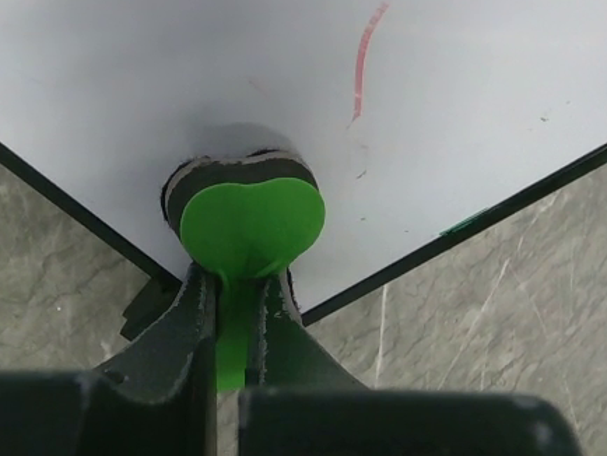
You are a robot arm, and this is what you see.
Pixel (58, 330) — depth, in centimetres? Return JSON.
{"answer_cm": 18.8}
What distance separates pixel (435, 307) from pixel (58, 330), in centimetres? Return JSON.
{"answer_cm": 17.9}
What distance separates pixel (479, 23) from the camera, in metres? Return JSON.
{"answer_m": 0.127}
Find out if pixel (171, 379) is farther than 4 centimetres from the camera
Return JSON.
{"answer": true}
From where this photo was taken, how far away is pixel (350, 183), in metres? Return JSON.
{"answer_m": 0.150}
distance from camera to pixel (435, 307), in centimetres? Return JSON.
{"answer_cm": 28.2}
